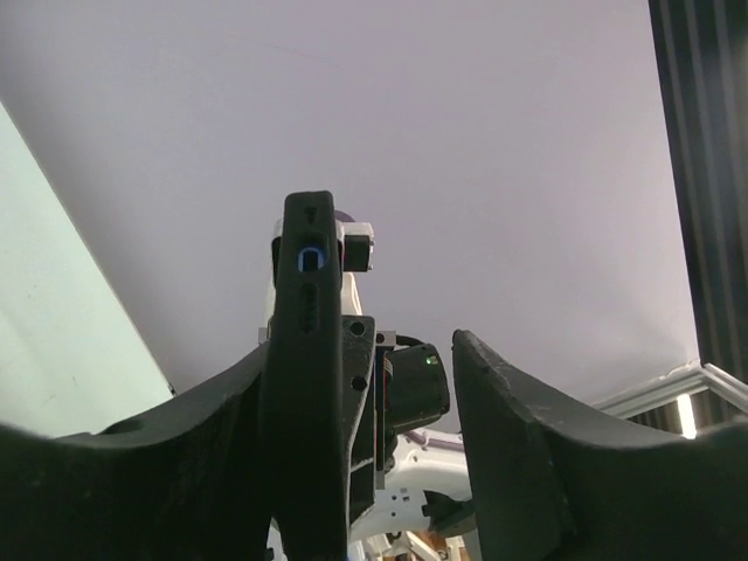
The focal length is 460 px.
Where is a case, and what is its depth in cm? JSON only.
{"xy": [309, 386], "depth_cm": 8.6}
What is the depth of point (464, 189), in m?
0.765
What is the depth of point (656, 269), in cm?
84.5
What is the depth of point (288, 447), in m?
0.082
